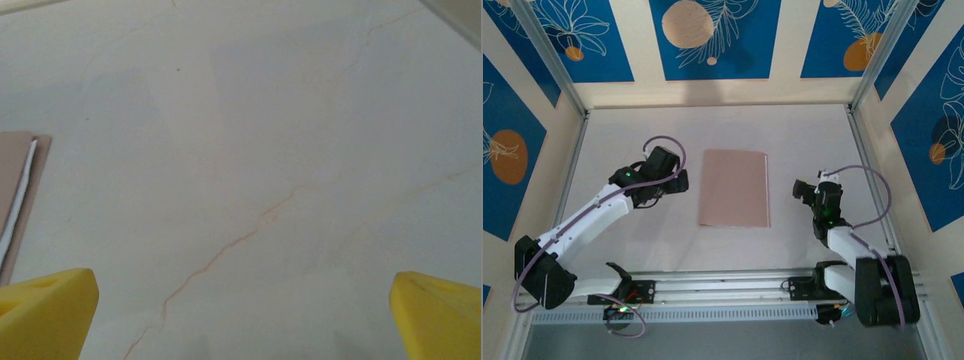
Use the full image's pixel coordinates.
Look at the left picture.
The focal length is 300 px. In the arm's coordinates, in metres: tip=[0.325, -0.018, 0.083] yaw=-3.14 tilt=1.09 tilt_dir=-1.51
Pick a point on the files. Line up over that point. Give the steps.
Files: pixel (18, 203)
Where the gripper would land: (258, 323)
Gap right in the image ≈ -0.166 m
Gap up in the image ≈ 0.077 m
Image right, in the arm's axes = (cos(yaw), sin(yaw)) = (cos(-3.14), sin(-3.14)) = (-1.000, -0.002)
Image up, in the arm's axes = (-sin(yaw), cos(yaw)) = (0.002, -1.000)
Move = gap right × image right + gap up × image up = -0.166 × (-1.000, -0.002) + 0.077 × (0.002, -1.000) = (0.166, -0.077) m
Target = tip + move = (0.325, -0.018) + (0.166, -0.077) = (0.491, -0.095) m
Length of the move = √(0.166² + (-0.077)²) = 0.183 m
Lined up before the move (within 0.02 m)? 0.183 ≥ 0.02, so no
